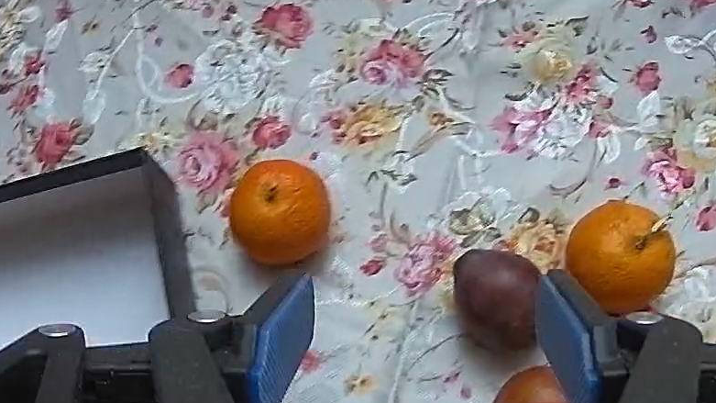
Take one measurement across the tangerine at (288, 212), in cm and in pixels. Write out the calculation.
Actual size ≈ 3.9 cm
Endpoints: (229, 212), (330, 212)
Size in pixels = 330 - 229 = 101 px
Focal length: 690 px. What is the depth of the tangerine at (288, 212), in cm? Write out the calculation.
Distance from the camera = focal length × actual size / size in pixels = 690 × 3.9 / 101 = 26.6 cm
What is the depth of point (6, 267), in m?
0.260
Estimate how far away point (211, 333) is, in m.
0.098
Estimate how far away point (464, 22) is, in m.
0.320
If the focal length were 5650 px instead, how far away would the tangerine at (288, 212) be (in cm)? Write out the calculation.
Distance from the camera = focal length × actual size / size in pixels = 5650 × 3.9 / 101 = 218.2 cm
